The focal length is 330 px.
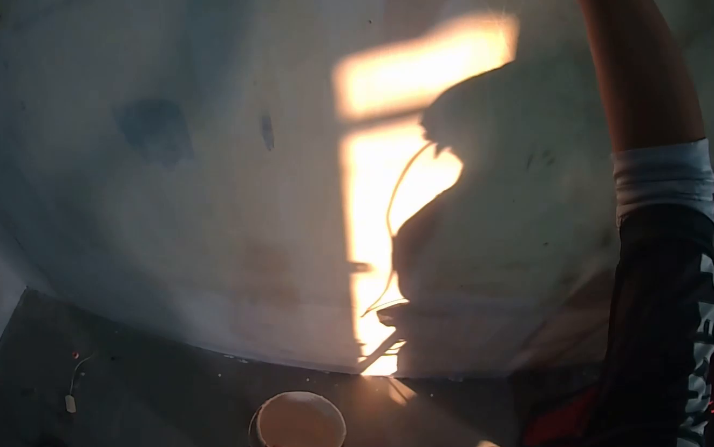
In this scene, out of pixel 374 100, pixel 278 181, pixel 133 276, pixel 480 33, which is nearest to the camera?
pixel 480 33

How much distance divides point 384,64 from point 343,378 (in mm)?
1433

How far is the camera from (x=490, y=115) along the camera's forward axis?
51.4 centimetres

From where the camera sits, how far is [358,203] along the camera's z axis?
68.9 centimetres

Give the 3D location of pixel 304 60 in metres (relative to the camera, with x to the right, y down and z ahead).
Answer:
(-0.078, -0.253, 0.466)

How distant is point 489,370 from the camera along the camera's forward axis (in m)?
1.308

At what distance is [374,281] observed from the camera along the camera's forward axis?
89.2cm

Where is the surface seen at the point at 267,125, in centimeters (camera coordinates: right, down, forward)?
(-16.1, -17.8, 56.9)

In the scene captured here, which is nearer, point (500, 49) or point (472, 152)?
point (500, 49)

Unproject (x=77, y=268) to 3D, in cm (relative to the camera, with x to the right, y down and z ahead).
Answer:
(-113.8, 19.1, 99.4)

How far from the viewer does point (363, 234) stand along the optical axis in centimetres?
76.2

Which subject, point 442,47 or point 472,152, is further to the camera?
point 472,152

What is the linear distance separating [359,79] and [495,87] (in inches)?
8.80

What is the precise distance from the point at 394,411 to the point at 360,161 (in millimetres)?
1250

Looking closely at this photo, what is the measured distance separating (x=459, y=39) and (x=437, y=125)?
15.7 cm

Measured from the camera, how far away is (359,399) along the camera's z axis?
1416mm

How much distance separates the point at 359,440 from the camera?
4.129 ft

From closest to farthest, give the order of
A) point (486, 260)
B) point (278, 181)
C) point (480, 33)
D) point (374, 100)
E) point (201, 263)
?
point (480, 33) → point (374, 100) → point (278, 181) → point (486, 260) → point (201, 263)

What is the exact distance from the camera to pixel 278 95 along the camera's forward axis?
517mm

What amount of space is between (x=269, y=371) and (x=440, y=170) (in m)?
1.387

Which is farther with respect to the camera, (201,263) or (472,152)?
(201,263)

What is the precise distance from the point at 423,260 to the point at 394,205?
0.194 meters

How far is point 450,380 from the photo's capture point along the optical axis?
4.684 feet
